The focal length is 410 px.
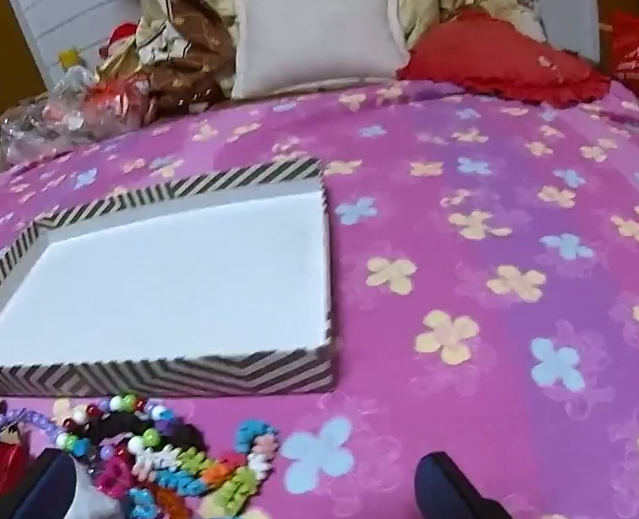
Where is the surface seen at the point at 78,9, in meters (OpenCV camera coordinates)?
(-0.679, -0.837, 0.950)

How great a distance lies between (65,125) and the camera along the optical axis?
0.892 meters

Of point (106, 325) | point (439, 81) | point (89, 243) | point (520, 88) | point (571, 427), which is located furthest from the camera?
point (439, 81)

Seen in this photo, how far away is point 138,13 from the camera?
98.2 centimetres

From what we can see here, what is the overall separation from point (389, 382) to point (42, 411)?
22.8 centimetres

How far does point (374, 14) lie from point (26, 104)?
3.049ft

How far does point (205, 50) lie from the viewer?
88.5cm

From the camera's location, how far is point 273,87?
0.872m

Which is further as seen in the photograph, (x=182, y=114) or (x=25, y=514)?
(x=182, y=114)

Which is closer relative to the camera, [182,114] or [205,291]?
[205,291]

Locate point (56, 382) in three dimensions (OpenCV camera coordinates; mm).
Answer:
(-163, 73, 209)

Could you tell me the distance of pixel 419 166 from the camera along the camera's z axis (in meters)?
0.411

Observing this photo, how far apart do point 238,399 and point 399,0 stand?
3.440 ft

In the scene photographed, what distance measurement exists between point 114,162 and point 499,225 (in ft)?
1.874

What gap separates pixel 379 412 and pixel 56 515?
15.9 centimetres

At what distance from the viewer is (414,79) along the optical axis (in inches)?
29.18

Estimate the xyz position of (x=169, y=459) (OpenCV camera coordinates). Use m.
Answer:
(-0.070, 0.095, 0.169)

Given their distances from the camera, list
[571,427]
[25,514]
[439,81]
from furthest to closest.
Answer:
[439,81], [571,427], [25,514]

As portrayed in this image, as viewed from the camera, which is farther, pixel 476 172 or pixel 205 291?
pixel 476 172

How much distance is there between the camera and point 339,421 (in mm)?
195

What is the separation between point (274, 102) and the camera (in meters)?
0.680

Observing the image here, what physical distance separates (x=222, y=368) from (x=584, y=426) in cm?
19.5

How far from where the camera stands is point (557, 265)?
269 millimetres
